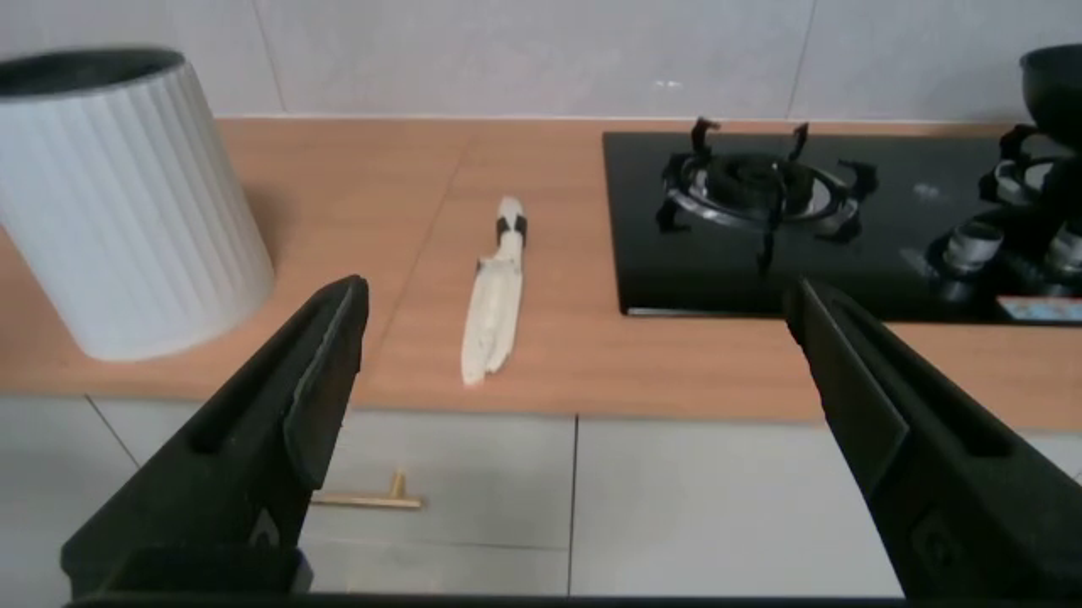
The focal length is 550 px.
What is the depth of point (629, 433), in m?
0.402
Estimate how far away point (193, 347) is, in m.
0.421
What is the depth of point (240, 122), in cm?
85.6
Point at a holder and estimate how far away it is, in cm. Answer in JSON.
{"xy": [125, 193], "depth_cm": 34.8}
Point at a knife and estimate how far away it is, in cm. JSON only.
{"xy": [496, 291], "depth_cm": 46.3}
